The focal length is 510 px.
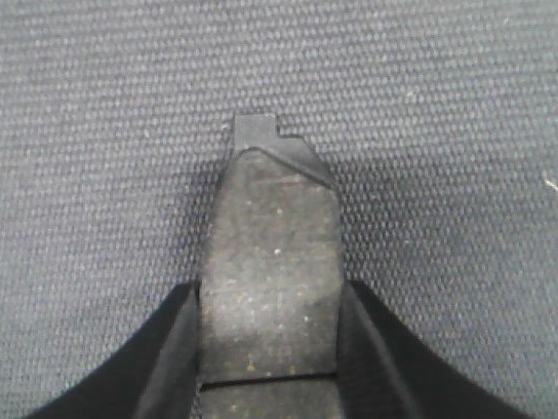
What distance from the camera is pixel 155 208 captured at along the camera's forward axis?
0.419ft

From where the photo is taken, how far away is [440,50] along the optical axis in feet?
0.39

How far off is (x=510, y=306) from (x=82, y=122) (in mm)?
116

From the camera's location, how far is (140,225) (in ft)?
0.42

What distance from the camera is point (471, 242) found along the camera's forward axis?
127 millimetres

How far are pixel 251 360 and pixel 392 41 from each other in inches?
3.10

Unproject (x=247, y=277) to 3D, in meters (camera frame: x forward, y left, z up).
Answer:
(0.109, 0.007, -0.015)

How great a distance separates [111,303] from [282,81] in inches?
2.85

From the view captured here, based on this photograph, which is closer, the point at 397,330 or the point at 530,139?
the point at 397,330

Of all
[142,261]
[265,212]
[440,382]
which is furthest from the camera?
[142,261]

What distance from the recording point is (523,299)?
0.427 feet

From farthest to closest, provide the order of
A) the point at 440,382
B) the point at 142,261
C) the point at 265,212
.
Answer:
the point at 142,261
the point at 265,212
the point at 440,382

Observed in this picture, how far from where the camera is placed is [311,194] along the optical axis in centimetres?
11.0

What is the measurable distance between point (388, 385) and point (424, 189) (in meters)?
0.06

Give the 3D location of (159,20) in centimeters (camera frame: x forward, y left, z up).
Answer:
(11.8, 2.8, 4.5)

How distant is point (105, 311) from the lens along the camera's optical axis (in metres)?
0.14

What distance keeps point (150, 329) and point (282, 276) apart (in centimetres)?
3.0

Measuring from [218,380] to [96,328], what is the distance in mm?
45

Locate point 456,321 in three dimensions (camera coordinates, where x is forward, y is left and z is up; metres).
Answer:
(0.132, -0.045, -0.029)

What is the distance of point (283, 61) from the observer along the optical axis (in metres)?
0.12

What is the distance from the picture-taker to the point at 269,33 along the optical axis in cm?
11.8
